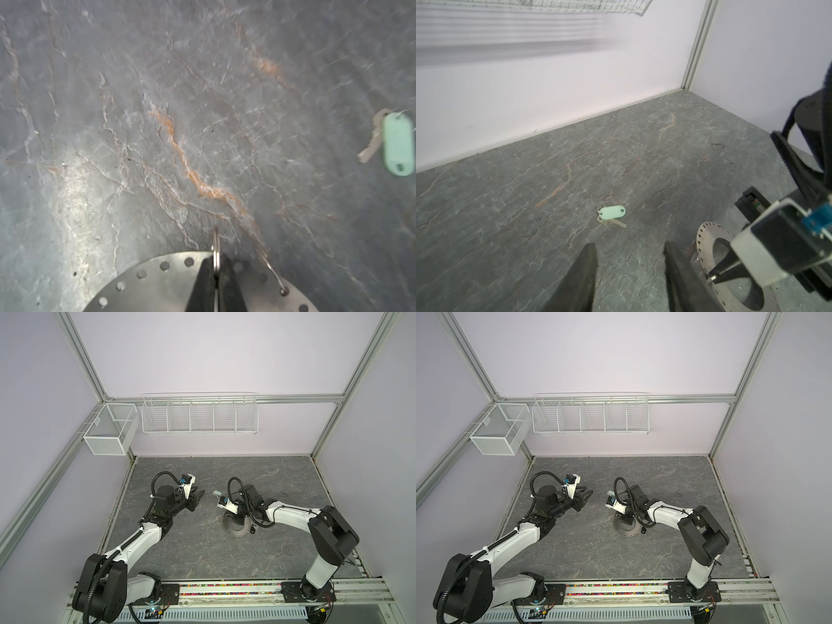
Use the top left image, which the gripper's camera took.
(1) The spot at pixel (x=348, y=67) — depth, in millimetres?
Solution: 193
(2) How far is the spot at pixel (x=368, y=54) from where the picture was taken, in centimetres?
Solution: 19.7
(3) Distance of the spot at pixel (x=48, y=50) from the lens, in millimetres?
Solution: 193
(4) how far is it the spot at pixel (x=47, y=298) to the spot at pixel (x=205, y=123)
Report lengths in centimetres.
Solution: 15.1
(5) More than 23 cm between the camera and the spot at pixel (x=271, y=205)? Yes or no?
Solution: No
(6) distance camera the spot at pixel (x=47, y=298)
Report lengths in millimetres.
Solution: 145
